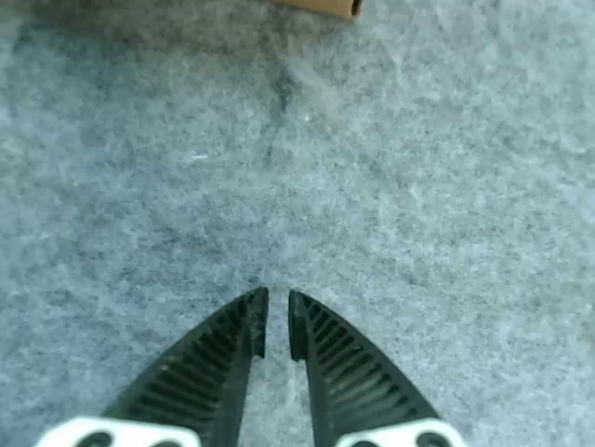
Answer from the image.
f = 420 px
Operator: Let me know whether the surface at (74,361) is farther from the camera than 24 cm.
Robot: No.
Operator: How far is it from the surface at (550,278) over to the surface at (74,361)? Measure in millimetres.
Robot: Roughly 155 mm.
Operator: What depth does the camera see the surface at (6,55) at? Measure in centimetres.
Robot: Roughly 13.7 cm.
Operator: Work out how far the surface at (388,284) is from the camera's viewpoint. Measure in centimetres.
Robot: Roughly 13.8 cm.
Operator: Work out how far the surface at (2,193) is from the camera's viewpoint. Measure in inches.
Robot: Roughly 5.2 in.
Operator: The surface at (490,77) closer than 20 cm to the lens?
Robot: Yes.
